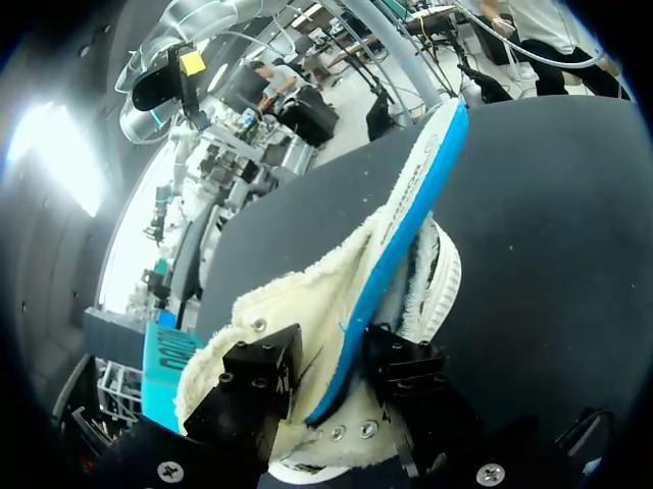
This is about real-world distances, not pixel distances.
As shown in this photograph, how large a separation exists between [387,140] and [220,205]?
1.248 m

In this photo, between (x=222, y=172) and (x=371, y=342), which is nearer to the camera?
(x=371, y=342)

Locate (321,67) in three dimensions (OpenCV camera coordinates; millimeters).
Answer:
(-235, -3644, 3114)

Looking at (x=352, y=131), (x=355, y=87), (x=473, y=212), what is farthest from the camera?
(x=355, y=87)

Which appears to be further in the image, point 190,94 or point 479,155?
point 190,94

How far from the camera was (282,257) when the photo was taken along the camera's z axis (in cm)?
30.9

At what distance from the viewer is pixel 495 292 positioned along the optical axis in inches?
4.47

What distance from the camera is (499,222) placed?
0.413ft

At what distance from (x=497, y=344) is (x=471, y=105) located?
1.042 m

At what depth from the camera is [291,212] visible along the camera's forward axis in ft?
1.128

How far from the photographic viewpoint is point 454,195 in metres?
0.161

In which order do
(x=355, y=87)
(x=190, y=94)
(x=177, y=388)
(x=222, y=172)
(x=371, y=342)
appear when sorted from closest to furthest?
(x=371, y=342), (x=177, y=388), (x=190, y=94), (x=355, y=87), (x=222, y=172)

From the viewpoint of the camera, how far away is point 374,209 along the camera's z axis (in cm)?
21.9

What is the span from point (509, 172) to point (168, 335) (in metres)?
0.637

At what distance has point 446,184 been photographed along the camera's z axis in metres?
0.170

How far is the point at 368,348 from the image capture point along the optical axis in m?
0.087

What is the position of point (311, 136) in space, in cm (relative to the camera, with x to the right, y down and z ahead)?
(-23.1, -121.1, 202.6)

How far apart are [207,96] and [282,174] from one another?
13.468ft

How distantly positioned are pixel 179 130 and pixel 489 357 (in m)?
1.594

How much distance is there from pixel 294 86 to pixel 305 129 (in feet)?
2.289

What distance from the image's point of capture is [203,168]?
10.081 feet

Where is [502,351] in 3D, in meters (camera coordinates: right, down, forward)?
(0.107, 0.064, 0.094)
